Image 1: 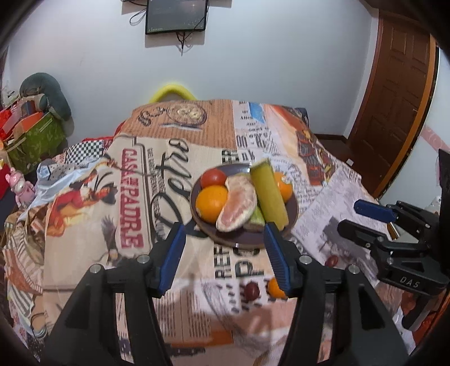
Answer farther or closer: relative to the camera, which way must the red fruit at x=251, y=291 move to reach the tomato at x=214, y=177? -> farther
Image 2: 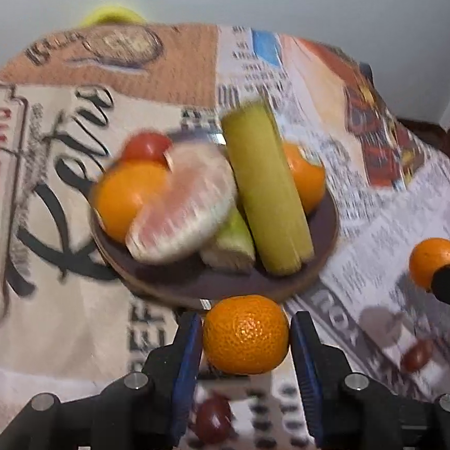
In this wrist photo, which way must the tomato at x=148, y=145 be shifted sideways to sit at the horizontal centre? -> right
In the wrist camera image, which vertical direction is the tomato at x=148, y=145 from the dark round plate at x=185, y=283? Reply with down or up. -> up
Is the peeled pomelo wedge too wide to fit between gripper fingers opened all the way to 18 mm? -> yes
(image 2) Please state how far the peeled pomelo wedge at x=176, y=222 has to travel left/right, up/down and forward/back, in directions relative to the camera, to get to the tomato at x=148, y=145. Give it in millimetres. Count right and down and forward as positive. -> (-37, -62, 56)
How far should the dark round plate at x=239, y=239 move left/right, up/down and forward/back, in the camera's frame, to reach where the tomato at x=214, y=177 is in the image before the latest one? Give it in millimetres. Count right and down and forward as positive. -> (-40, -93, 47)
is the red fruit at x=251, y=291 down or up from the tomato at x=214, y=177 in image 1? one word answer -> down
